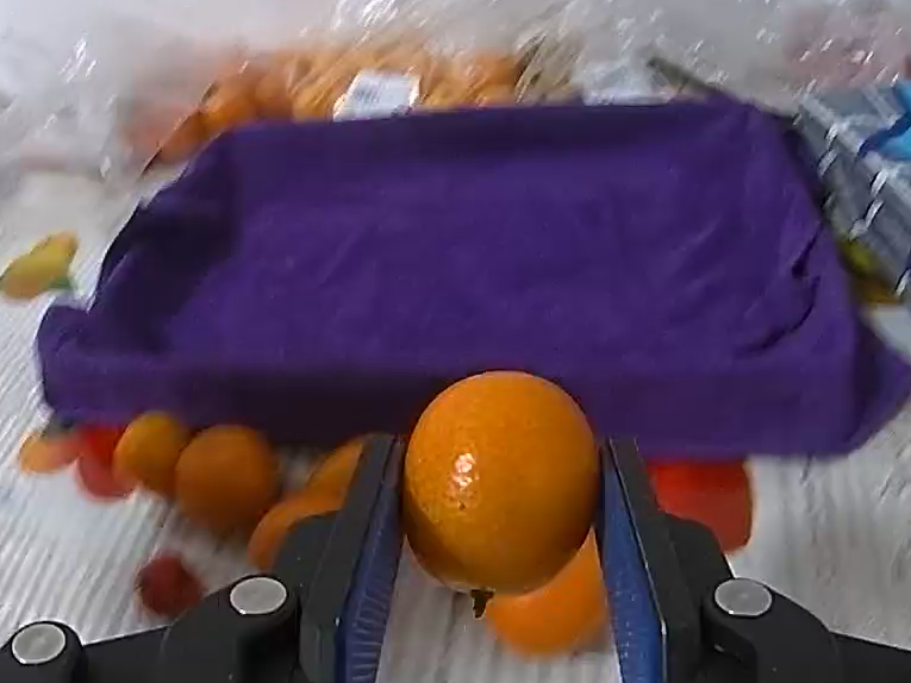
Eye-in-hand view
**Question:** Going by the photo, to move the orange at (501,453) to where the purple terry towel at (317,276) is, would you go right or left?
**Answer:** left

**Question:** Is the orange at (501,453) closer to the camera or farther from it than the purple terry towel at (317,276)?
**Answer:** closer

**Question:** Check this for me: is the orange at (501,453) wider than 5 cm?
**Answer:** no

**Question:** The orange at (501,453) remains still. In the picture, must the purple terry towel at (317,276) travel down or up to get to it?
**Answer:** down

